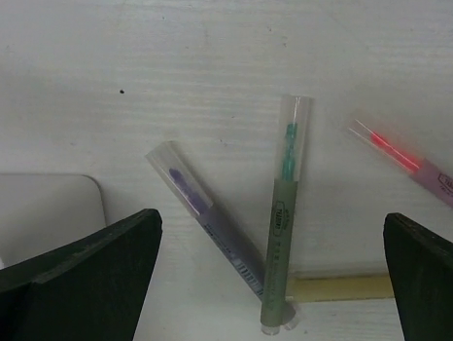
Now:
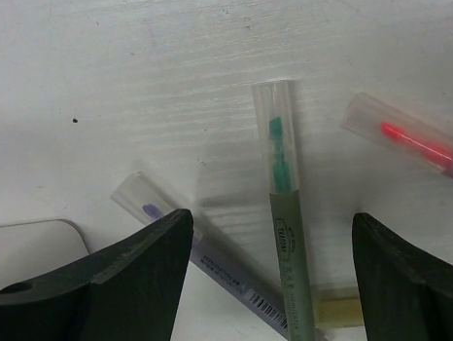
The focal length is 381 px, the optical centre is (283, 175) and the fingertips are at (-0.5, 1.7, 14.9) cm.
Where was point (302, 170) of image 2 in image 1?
[303, 164]
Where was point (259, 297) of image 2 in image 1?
[244, 266]
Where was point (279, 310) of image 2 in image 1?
[258, 280]
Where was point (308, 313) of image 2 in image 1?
[284, 283]
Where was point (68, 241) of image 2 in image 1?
[86, 196]
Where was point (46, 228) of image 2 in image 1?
[68, 182]
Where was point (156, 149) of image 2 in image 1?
[188, 126]
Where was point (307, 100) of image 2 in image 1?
[318, 107]
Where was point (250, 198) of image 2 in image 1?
[257, 178]
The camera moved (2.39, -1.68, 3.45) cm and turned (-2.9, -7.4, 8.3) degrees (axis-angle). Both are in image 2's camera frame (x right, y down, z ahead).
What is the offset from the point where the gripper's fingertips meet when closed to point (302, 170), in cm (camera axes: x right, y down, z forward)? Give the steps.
Match in image 1: (303, 164)
Lens distortion: small
With the camera's turn undone = (303, 164) rotated by (2.9, 7.4, -8.3) degrees = (350, 138)
Shift in x = 350 − 302 = 48 px
Pixels from centre = 350 − 283 = 67 px
Depth = (focal length × move right − pixels from centre × move ahead) / shift = (381 × 2.39 − 67 × 3.45) / 48 = (910.59 − 231.15) / 48 = 679.44 / 48 = 14.2 cm
Right of the camera = (x − centre x) × depth / focal length = (302 − 283) × 14.2 / 381 = 0.7 cm
Down from the camera = (y − centre y) × depth / focal length = (170 − 175) × 14.2 / 381 = -0.2 cm
Offset = (right, down, depth) − fingertips = (0.7, -0.2, 14.2) − (-0.5, 1.7, 14.9) = (1.2, -1.9, -0.7) cm
Would closing now pinch that exact spot? maybe
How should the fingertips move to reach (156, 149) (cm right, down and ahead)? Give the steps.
Match in image 1: (188, 126)
Lens distortion: small
With the camera's turn undone = (188, 126) rotated by (2.9, 7.4, -8.3) degrees = (231, 118)
Shift in x = 231 − 156 = 75 px
Pixels from centre = 231 − 283 = -52 px
Depth = (focal length × move right − pixels from centre × move ahead) / shift = (381 × 2.39 − (-52) × 3.45) / 75 = (910.59 − (-179.4)) / 75 = 1089.99 / 75 = 14.5 cm
Right of the camera = (x − centre x) × depth / focal length = (156 − 283) × 14.5 / 381 = -4.8 cm
Down from the camera = (y − centre y) × depth / focal length = (149 − 175) × 14.5 / 381 = -1.0 cm
Offset = (right, down, depth) − fingertips = (-4.8, -1.0, 14.5) − (-0.5, 1.7, 14.9) = (-4.3, -2.7, -0.4) cm
Would closing now pinch that exact spot? no
